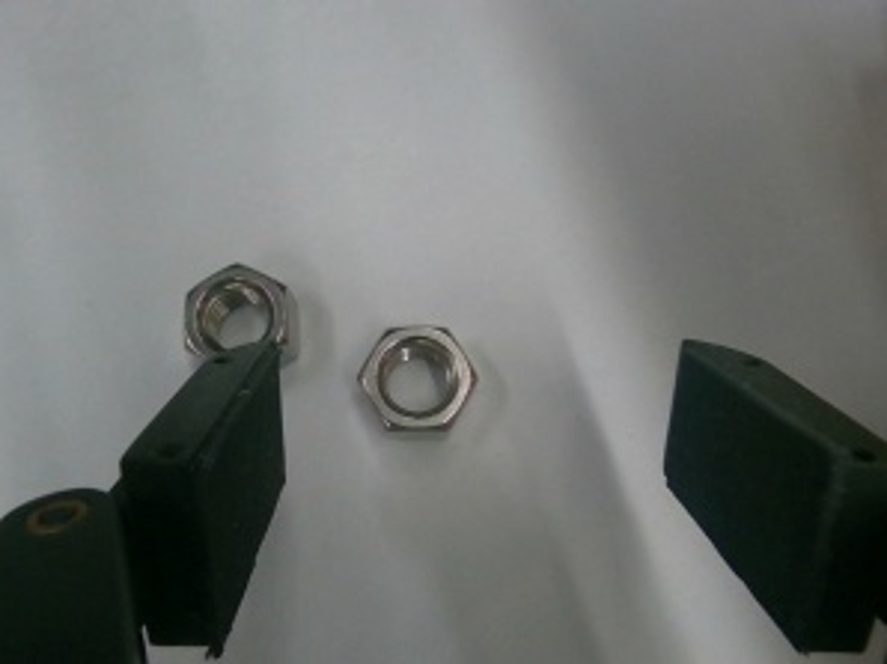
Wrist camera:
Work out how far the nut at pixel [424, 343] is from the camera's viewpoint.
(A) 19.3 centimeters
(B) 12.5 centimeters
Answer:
(B)
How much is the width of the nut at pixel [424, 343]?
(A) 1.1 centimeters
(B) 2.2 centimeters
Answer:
(B)
